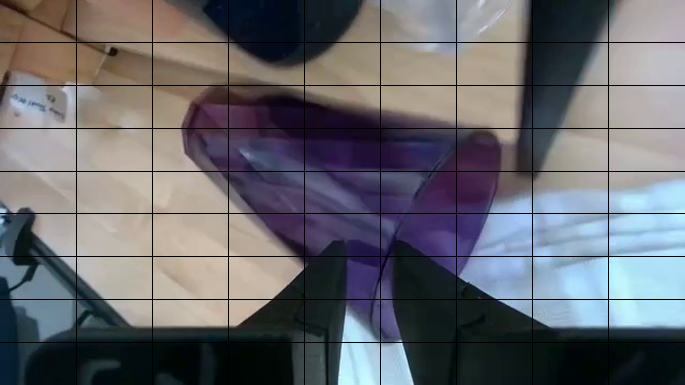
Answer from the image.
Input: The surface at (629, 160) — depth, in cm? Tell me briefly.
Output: 15.7cm from the camera.
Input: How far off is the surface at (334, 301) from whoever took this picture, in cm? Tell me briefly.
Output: Approximately 7.2cm.
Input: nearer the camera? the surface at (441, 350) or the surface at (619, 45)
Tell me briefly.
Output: Closer: the surface at (441, 350)
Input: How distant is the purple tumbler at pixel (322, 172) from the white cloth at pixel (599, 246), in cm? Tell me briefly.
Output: It comes to 11.9cm.
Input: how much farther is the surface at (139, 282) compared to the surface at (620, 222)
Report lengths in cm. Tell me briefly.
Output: It's 15.5cm farther away.
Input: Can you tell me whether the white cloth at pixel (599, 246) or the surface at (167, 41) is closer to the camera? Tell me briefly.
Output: The white cloth at pixel (599, 246) is closest.
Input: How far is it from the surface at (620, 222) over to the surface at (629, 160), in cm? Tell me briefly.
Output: I get 3.5cm.
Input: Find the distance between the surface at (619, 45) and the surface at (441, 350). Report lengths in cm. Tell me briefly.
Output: The distance is about 17.8cm.
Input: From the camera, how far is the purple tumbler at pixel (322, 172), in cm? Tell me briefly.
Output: 13.7cm.
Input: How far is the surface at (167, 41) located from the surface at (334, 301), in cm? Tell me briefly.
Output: It's about 25.9cm.
